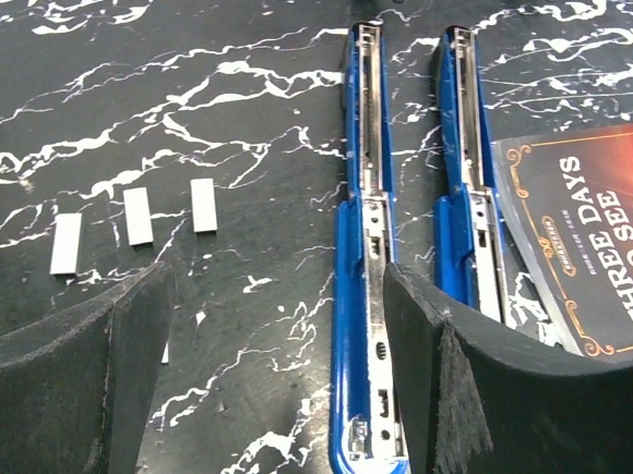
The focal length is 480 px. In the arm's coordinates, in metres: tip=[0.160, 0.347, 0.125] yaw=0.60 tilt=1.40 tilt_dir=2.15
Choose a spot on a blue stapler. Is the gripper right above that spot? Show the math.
Blue stapler: at (366, 427)
Where the gripper would land: (261, 358)
Error right in the image ≈ 0.048 m
Error up in the image ≈ -0.034 m
Image right, in the arm's axes = (cos(yaw), sin(yaw)) = (cos(0.60), sin(0.60)) = (0.825, 0.565)
Image up, in the arm's axes = (-sin(yaw), cos(yaw)) = (-0.565, 0.825)
Move = error right × image right + error up × image up = 0.048 × (0.825, 0.565) + (-0.034) × (-0.565, 0.825) = (0.059, -0.001) m
New position = tip + move = (0.160, 0.347) + (0.059, -0.001) = (0.219, 0.346) m
Length of the move = √(0.059² + (-0.001)²) = 0.059 m
Lined up (within 0.02 m)? 0.059 ≥ 0.02, so no
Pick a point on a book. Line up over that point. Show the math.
Book: at (632, 198)
Where the gripper would land: (261, 358)
Error right in the image ≈ 0.237 m
Error up in the image ≈ 0.102 m
Image right, in the arm's axes = (cos(yaw), sin(yaw)) = (cos(0.60), sin(0.60)) = (0.825, 0.565)
Image up, in the arm's axes = (-sin(yaw), cos(yaw)) = (-0.565, 0.825)
Move = error right × image right + error up × image up = 0.237 × (0.825, 0.565) + 0.102 × (-0.565, 0.825) = (0.138, 0.218) m
New position = tip + move = (0.160, 0.347) + (0.138, 0.218) = (0.298, 0.565) m
Length of the move = √(0.138² + 0.218²) = 0.258 m
Lined up to begin with (within 0.02 m)? 0.258 ≥ 0.02, so no
